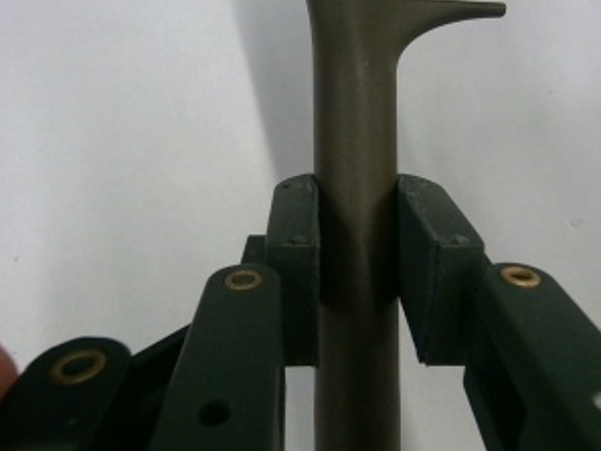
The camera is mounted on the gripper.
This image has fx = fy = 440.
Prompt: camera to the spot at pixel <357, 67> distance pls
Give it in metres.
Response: The spot at pixel <357, 67> sits about 0.089 m away.

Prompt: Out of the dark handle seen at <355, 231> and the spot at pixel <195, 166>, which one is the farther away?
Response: That would be the spot at pixel <195, 166>.

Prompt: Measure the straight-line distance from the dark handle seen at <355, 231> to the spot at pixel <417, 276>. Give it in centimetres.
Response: 1.7 cm or so.

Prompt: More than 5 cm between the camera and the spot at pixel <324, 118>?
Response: Yes.

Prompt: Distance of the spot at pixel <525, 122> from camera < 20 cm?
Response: Yes.

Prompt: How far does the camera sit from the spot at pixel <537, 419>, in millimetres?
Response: The camera is 51 mm from the spot at pixel <537, 419>.

